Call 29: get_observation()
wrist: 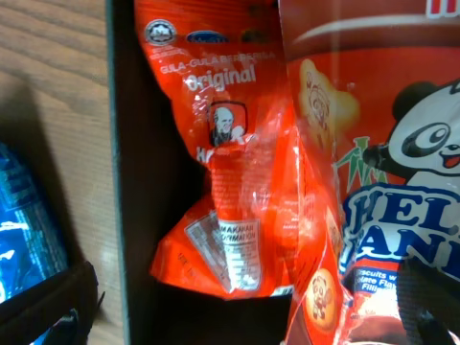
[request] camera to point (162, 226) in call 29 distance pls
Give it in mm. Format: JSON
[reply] {"result_mm": 145}
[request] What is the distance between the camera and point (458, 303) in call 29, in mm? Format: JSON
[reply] {"result_mm": 63}
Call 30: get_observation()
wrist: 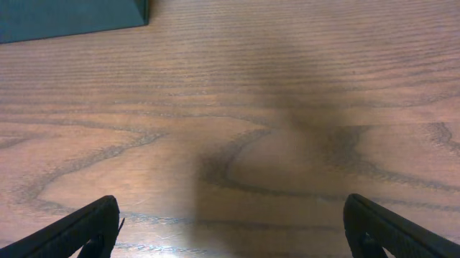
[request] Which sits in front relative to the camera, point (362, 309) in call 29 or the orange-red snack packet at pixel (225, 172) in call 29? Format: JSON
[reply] {"result": "point (362, 309) in call 29"}
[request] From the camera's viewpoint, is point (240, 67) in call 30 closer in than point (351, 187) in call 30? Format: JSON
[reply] {"result": false}
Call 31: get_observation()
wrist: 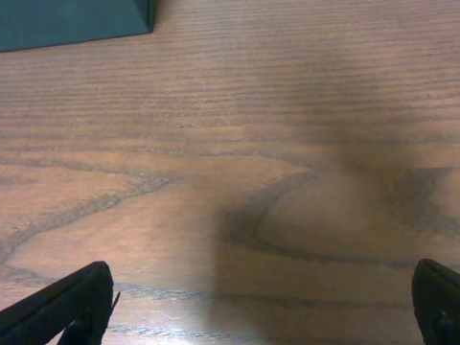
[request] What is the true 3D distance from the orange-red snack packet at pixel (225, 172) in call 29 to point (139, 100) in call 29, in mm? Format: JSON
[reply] {"result_mm": 41}
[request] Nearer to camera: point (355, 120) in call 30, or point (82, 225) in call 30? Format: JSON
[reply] {"result": "point (82, 225) in call 30"}
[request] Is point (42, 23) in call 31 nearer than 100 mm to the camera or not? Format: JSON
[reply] {"result": false}
